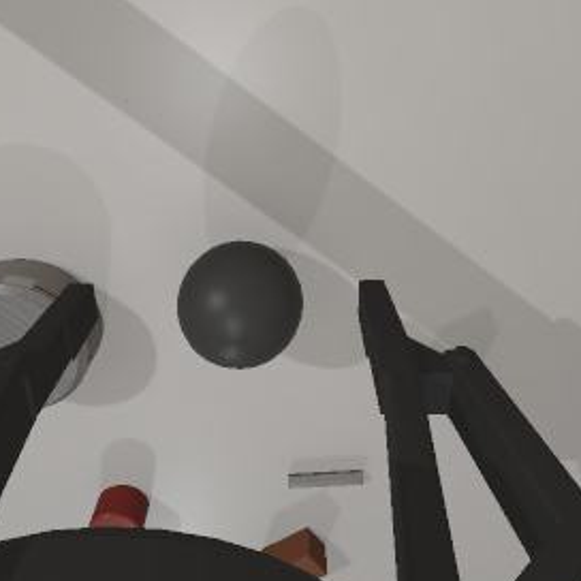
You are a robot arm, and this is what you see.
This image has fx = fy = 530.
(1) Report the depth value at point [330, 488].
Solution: 16.3 inches
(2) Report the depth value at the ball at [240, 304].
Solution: 10.1 inches
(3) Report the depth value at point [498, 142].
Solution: 10.9 inches
